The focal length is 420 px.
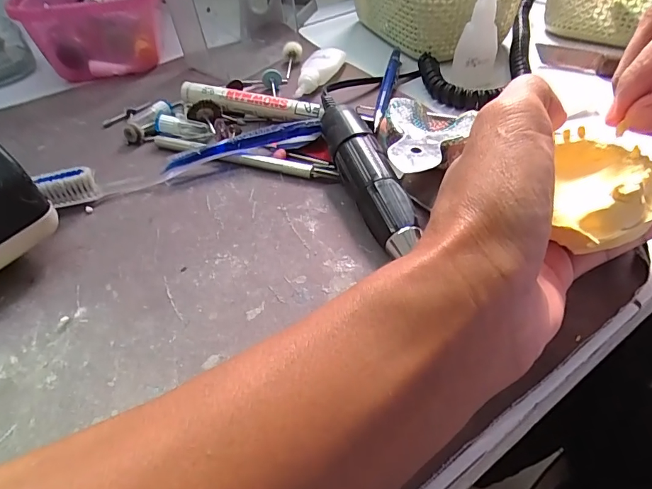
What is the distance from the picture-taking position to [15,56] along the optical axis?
15.96 inches

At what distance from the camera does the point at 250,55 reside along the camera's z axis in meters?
0.394

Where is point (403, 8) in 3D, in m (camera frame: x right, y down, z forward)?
(0.065, -0.198, 0.354)

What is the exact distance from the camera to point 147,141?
0.988 ft

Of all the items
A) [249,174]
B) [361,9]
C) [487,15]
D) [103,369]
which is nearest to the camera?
[103,369]

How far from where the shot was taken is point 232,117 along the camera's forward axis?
0.315 m

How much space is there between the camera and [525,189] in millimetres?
129

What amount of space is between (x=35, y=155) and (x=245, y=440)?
293 mm

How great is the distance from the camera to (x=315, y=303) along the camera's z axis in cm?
19.9

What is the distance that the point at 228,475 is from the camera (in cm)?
9.4

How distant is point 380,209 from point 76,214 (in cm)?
17.7

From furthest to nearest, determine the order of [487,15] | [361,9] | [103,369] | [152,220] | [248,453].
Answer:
[361,9] → [487,15] → [152,220] → [103,369] → [248,453]

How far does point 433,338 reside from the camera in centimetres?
11.8

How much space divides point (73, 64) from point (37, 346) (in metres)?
0.282

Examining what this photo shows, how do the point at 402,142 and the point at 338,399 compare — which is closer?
the point at 338,399

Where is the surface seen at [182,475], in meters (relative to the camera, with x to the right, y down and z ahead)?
(-0.031, 0.051, 0.093)

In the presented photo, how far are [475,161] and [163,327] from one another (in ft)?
0.489

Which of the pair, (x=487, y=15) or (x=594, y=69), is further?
(x=594, y=69)

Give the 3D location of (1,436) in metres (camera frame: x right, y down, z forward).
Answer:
(-0.123, 0.073, 0.161)

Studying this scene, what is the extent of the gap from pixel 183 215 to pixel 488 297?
0.595 feet

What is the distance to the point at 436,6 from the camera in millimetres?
333

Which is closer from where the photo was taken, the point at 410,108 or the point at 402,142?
the point at 402,142

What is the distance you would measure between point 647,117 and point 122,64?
0.391 meters
